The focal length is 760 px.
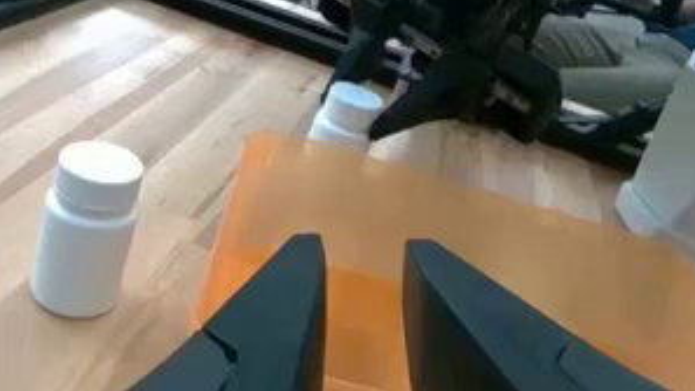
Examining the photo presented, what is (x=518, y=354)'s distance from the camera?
0.242 feet

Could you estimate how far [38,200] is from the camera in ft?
1.309

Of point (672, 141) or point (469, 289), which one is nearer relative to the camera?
point (469, 289)

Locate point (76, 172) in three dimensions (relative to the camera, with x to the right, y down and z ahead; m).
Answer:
(-0.110, -0.010, 0.301)

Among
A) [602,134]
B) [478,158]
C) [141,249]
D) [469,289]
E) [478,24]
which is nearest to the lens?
[469,289]

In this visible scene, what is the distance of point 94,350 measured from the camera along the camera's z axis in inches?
12.56

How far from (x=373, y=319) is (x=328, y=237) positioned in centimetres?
5.4

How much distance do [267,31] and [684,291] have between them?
0.485 meters

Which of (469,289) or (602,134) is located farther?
(602,134)

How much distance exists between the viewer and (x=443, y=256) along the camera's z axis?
101 millimetres

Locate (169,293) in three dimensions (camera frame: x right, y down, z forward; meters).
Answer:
(-0.087, 0.047, 0.368)

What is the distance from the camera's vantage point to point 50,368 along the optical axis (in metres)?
0.302

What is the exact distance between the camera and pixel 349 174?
1.352ft

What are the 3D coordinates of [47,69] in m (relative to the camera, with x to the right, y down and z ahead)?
(-0.224, -0.094, 0.547)

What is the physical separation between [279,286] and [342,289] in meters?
0.338

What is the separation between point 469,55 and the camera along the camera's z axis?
0.485 metres

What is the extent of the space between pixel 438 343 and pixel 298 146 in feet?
1.029

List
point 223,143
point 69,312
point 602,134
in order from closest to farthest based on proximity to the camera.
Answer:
point 69,312 → point 223,143 → point 602,134

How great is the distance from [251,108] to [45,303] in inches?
11.98

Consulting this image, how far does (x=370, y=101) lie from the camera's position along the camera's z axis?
1.569 ft

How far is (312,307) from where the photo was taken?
8.2cm

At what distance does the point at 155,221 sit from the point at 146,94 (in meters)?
0.179
